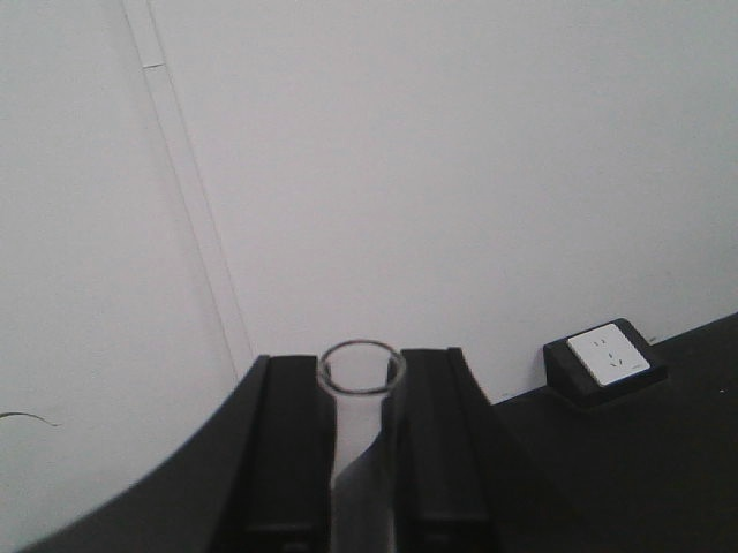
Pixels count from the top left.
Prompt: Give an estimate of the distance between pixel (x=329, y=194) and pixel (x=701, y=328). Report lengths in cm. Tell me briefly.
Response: Measured point to point, pixel (x=329, y=194) and pixel (x=701, y=328) are 69.4 cm apart.

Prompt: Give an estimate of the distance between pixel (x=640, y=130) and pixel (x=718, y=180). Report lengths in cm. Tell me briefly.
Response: Measured point to point, pixel (x=640, y=130) and pixel (x=718, y=180) are 18.4 cm apart.

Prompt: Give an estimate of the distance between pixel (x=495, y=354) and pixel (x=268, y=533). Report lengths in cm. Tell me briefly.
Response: Measured point to point, pixel (x=495, y=354) and pixel (x=268, y=533) are 82.6 cm apart.

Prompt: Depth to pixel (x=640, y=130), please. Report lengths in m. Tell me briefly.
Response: Pixel (x=640, y=130) lies at roughly 0.855 m from the camera.

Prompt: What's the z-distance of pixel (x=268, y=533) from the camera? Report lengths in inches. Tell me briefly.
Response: The distance from the camera to pixel (x=268, y=533) is 3.0 in.

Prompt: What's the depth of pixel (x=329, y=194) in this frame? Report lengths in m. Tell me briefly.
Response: Pixel (x=329, y=194) lies at roughly 0.733 m from the camera.

